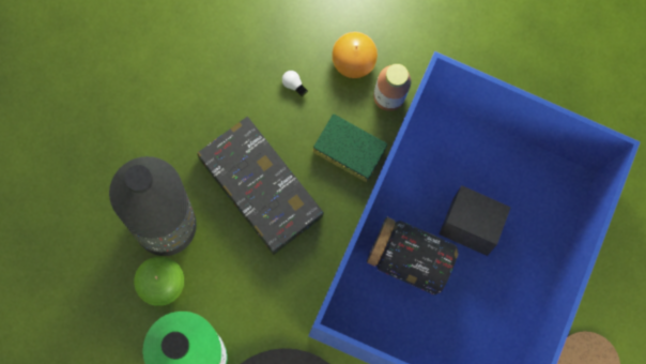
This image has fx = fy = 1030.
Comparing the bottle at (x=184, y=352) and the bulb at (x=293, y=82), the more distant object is the bulb.
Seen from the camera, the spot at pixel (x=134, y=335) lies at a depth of 5 feet.
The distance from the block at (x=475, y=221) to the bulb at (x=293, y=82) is 1 foot.
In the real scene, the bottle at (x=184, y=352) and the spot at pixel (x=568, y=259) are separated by 2 feet, point to point.
